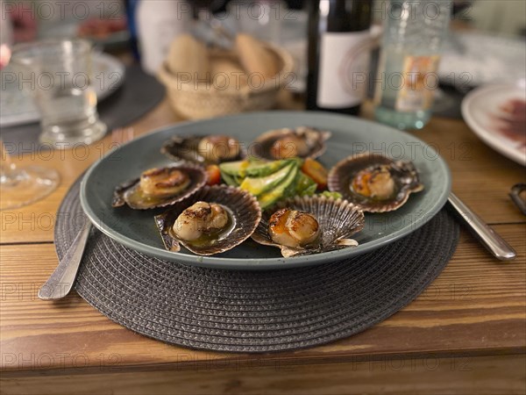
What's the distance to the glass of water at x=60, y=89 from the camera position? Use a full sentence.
The distance from the camera to the glass of water at x=60, y=89 is 745 mm.
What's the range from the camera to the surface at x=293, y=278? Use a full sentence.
The surface at x=293, y=278 sits 517 mm from the camera.
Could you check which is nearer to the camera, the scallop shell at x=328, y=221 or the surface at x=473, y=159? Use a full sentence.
Between the scallop shell at x=328, y=221 and the surface at x=473, y=159, the one that comes first in depth is the scallop shell at x=328, y=221.
